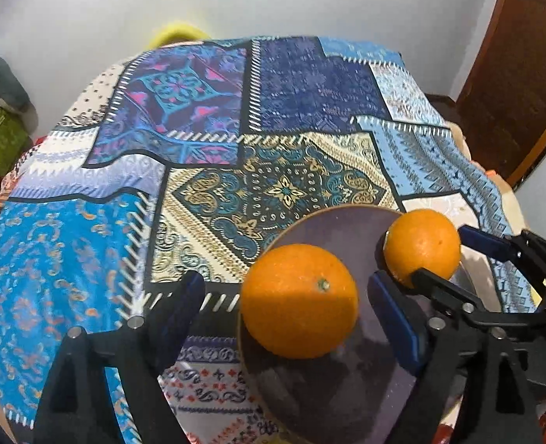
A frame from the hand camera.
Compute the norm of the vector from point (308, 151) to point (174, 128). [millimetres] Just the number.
156
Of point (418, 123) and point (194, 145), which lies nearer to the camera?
point (194, 145)
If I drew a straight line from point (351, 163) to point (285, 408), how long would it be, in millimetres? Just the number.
236
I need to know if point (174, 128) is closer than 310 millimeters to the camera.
Yes.
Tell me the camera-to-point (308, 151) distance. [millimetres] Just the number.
253
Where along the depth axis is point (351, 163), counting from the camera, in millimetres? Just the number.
247
